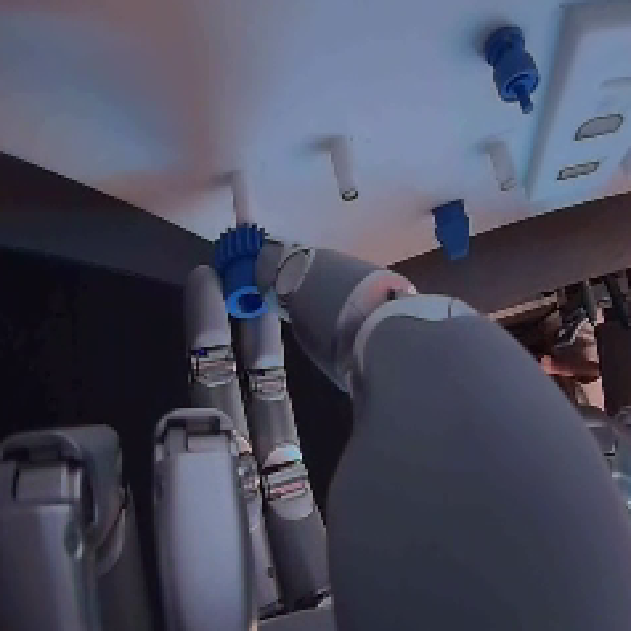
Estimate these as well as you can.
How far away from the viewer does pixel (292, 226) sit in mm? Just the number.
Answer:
202
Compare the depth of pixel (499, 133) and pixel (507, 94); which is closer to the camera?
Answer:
pixel (507, 94)
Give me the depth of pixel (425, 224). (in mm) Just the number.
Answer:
232
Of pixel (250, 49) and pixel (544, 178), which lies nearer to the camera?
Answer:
pixel (250, 49)
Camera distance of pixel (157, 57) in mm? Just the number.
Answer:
89
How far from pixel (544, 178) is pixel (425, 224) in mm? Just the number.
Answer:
81
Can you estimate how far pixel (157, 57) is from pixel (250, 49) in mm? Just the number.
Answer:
26
